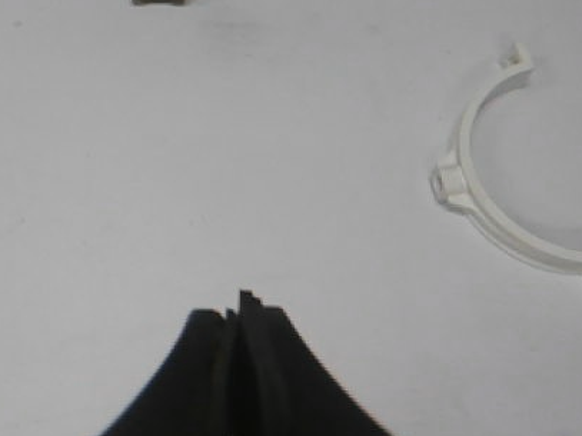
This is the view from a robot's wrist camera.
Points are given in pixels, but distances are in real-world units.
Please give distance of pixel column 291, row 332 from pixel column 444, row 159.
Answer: 11.6 inches.
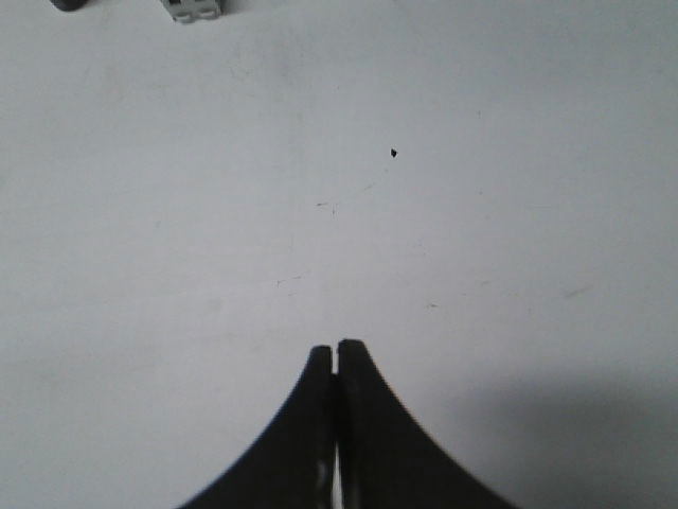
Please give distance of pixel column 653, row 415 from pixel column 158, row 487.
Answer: 11.0 inches.
